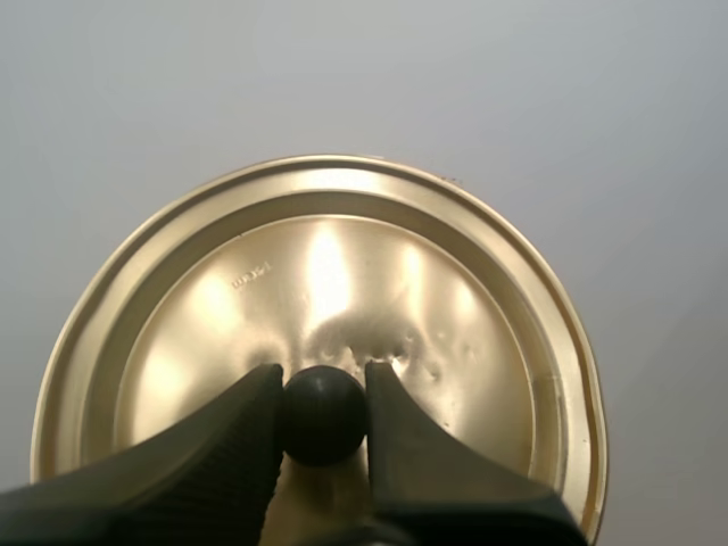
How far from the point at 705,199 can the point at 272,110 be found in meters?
0.395

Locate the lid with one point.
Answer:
(331,267)

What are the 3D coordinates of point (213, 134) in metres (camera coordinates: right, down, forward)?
(-0.129, -0.112, 0.358)

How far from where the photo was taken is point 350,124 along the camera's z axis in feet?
1.196

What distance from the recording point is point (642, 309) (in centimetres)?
40.9

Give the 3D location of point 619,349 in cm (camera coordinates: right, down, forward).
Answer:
(23.2, 7.3, 41.2)

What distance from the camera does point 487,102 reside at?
0.372m

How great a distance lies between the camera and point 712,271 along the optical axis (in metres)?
0.417

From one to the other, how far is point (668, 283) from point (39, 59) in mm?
568

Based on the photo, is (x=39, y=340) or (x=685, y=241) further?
(x=685, y=241)

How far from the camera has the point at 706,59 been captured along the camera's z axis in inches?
15.16

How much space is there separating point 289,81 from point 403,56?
97 millimetres

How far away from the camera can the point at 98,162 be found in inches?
13.66

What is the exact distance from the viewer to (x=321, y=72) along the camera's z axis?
14.40 inches

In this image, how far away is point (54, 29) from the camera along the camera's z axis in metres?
0.336

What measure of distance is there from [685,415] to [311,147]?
0.451m
